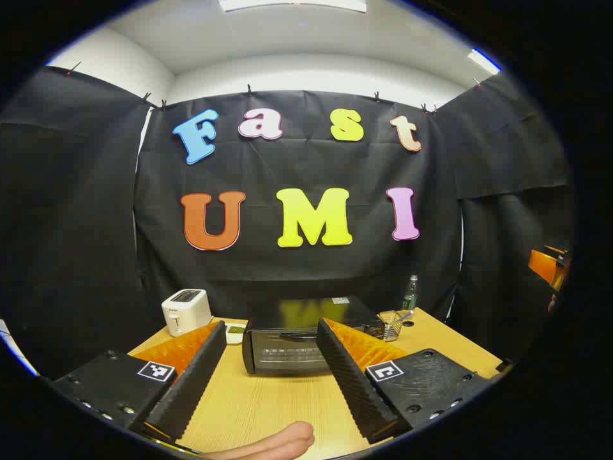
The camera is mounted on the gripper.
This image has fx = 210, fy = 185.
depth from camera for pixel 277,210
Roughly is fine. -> 85 centimeters
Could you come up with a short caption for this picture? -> Gripper facing a tabletop and colourful letters
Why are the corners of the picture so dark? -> The fisheye lens's round view
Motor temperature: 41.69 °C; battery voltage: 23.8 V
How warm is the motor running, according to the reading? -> 41.69 °C
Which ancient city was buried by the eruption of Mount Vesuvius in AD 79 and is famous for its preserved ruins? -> Pompeii
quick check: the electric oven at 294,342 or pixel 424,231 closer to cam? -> The electric oven at 294,342
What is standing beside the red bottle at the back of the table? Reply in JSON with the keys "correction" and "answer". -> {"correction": "The bottle is green, not red.", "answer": "a small basket"}
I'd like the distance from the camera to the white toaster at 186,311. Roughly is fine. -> 49 centimeters
